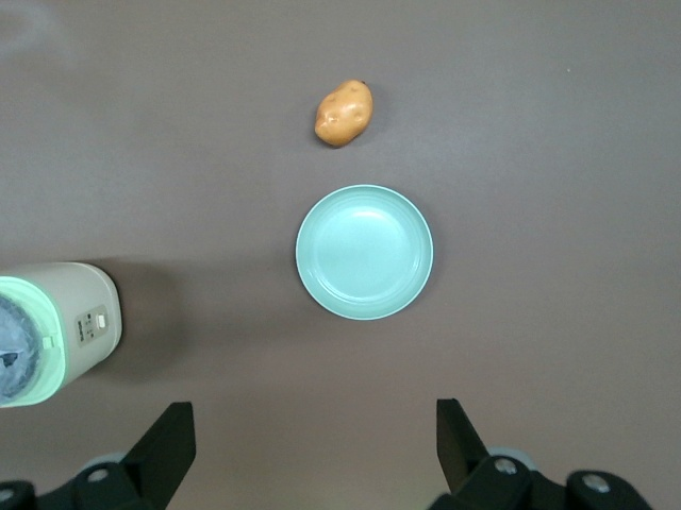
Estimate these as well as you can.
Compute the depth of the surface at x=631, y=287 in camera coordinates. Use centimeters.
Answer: Depth: 61.5 cm.
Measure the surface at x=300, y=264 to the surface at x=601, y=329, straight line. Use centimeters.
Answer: That's roughly 47.2 cm.
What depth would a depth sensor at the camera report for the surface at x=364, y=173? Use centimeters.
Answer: Roughly 60.1 cm.
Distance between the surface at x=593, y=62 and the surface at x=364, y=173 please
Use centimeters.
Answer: Close to 35.6 cm.
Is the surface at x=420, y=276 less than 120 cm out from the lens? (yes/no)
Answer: yes
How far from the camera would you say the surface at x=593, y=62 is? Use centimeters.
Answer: Roughly 57.0 cm from the viewpoint.
